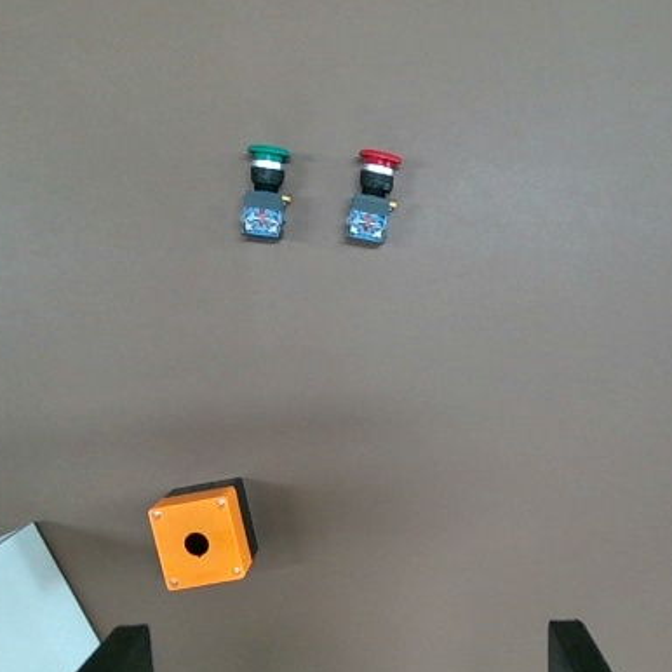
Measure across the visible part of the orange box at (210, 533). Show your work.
Actual size ≈ 8.3 cm
Opposite edges: (156, 544), (250, 525)
Size in pixels = √((250 − 156)² + (544 − 525)²) = 96 px
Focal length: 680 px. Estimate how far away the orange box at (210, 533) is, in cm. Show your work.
Depth = focal length × actual size / size in pixels = 680 × 8.3 / 96 = 58.8 cm
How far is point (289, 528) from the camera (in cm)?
66.1
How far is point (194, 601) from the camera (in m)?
0.674
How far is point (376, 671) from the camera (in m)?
0.682
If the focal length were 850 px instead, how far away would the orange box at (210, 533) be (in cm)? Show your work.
Depth = focal length × actual size / size in pixels = 850 × 8.3 / 96 = 73.5 cm
